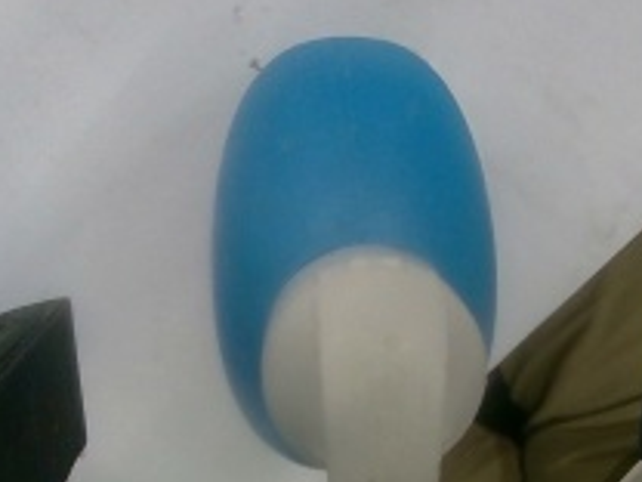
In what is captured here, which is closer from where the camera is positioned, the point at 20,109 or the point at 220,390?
the point at 20,109

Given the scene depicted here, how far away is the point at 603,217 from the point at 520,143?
1.96 inches

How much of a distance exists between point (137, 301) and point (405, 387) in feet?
0.718

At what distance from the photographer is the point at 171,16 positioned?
263 millimetres

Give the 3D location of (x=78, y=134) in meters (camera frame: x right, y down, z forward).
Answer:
(-0.098, -0.043, 0.271)

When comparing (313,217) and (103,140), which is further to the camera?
(103,140)

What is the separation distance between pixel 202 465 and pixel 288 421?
9.02 inches

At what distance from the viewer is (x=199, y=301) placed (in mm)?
289

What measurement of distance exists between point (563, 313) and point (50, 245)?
32.1 cm

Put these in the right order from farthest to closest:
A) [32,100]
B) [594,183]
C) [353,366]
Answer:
[594,183] → [32,100] → [353,366]

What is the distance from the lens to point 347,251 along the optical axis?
9.9cm

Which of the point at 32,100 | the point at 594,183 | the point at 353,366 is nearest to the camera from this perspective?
the point at 353,366

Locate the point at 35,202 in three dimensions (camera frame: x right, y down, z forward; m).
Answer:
(-0.119, -0.016, 0.275)

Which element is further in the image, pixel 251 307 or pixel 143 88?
pixel 143 88

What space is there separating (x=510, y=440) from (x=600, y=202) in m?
0.289

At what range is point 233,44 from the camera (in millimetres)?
267

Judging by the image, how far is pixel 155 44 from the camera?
26.5 centimetres

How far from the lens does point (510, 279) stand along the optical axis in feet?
0.970

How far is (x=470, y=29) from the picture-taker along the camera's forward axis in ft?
0.895

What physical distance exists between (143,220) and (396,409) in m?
0.211

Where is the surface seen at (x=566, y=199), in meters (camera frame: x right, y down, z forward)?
(0.104, -0.017, 0.290)

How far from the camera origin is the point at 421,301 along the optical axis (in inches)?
3.68

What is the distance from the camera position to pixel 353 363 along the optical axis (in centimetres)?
8.9
